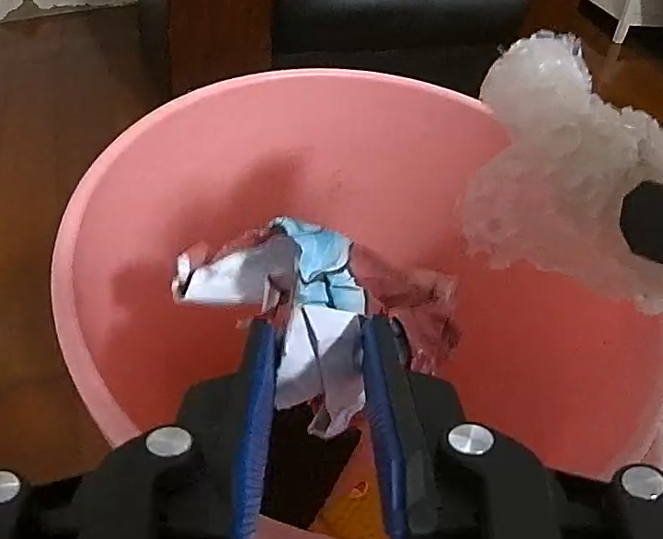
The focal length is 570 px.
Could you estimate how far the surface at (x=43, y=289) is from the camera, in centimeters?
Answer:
77.9 centimeters
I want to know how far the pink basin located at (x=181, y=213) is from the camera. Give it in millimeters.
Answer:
252 millimeters
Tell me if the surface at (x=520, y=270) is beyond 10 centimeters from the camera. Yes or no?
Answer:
yes
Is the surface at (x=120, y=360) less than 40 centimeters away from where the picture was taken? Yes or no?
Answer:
yes
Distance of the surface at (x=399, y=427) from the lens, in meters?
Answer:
0.088 meters
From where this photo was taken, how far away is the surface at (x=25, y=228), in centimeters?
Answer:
84.7 centimeters
